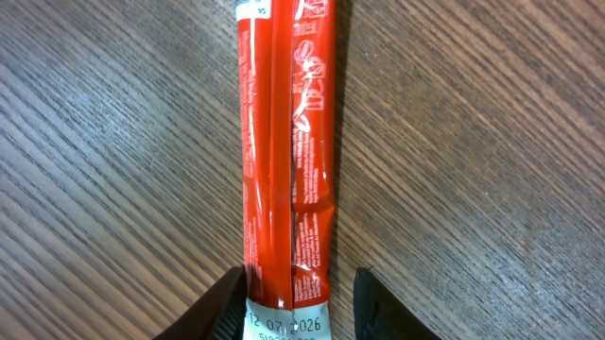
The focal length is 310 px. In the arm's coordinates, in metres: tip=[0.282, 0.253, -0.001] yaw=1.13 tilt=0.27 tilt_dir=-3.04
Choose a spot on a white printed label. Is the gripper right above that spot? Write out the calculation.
White printed label: at (271, 324)
Spot straight below the gripper: (298, 281)
Offset right in the picture ≈ -0.008 m
Offset up in the picture ≈ -0.011 m
Picture right, in the arm's axes = (cos(yaw), sin(yaw)) = (cos(1.13), sin(1.13)) = (0.427, 0.904)
Picture up, in the arm's axes = (-sin(yaw), cos(yaw)) = (-0.904, 0.427)
Move = offset right · picture right + offset up · picture up = -0.008 · (0.427, 0.904) + (-0.011) · (-0.904, 0.427) = (0.007, -0.012) m
Target = tip + move = (0.282, 0.253) + (0.007, -0.012) = (0.289, 0.241) m
Length of the move = √(0.007² + (-0.012)²) = 0.014 m
Lined up (within 0.02 m)? 0.014 < 0.02, so yes
